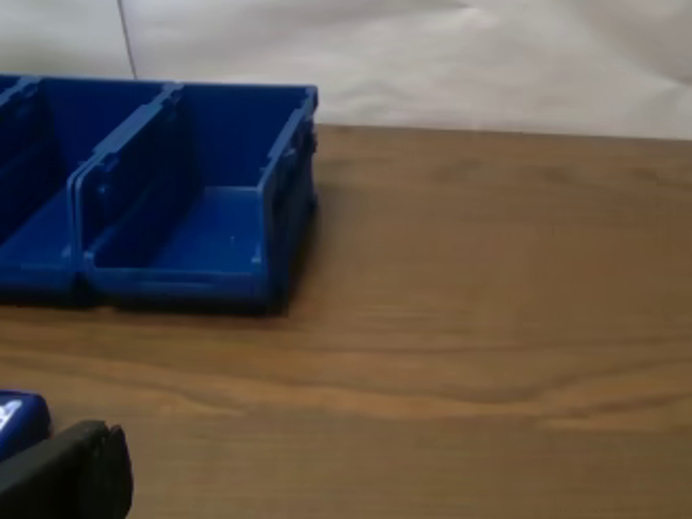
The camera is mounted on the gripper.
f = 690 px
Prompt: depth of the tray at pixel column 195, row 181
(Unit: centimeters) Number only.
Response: 50.6

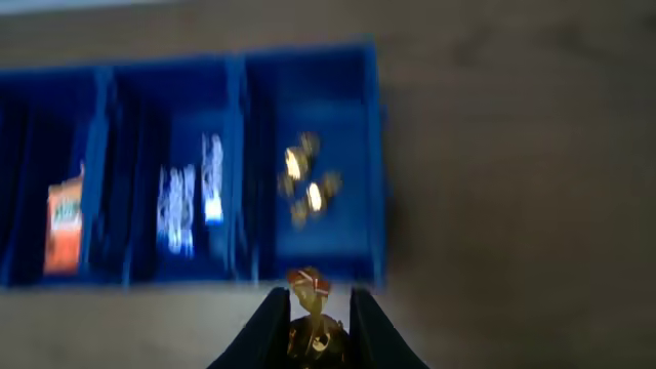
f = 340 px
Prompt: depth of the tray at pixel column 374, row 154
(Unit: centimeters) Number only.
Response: 21.4

